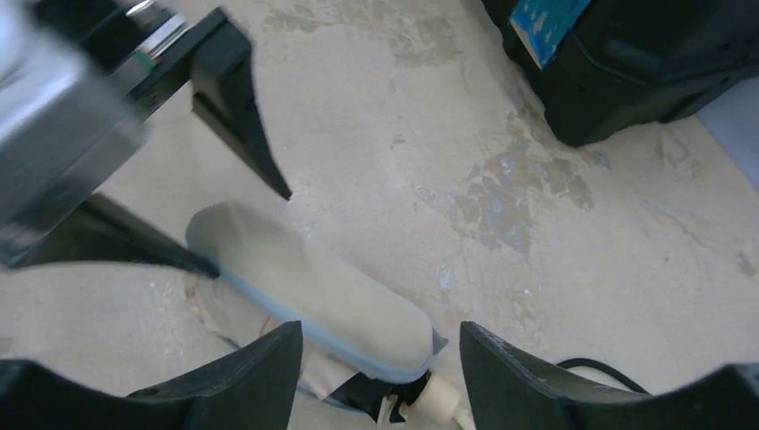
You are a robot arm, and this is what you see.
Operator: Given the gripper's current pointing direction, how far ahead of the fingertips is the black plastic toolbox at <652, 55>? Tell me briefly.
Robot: 19.6 centimeters in the pointing direction.
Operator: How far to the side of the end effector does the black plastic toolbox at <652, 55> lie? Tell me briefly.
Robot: Estimate: 19.6 centimeters right.
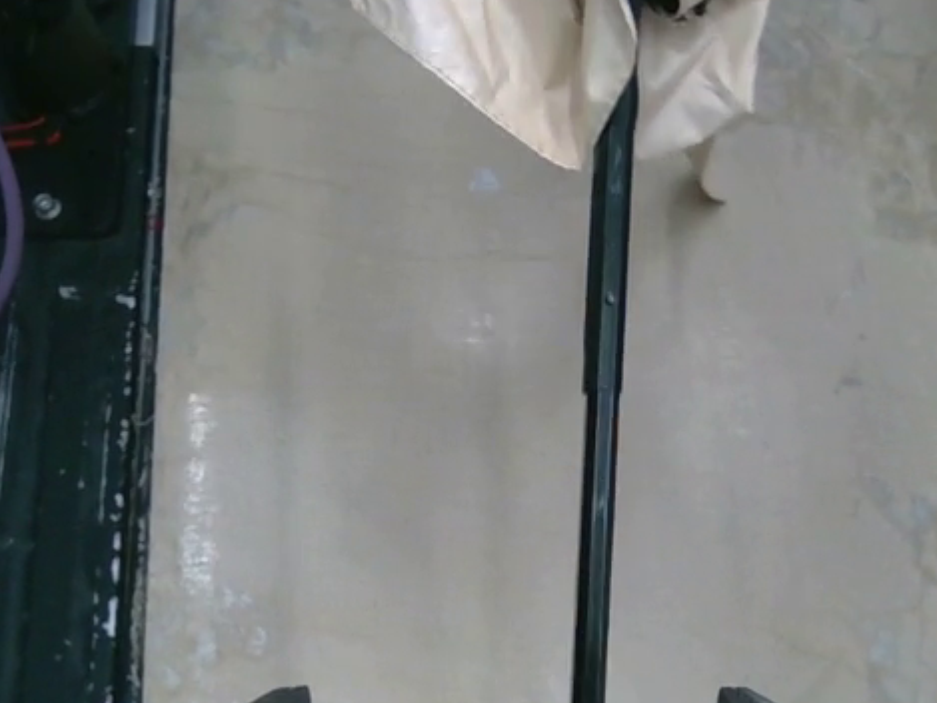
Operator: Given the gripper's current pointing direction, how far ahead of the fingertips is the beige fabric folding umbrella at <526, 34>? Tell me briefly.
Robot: 13.3 centimeters in the pointing direction.
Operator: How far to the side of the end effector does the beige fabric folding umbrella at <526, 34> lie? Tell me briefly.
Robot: Estimate: 0.4 centimeters right.
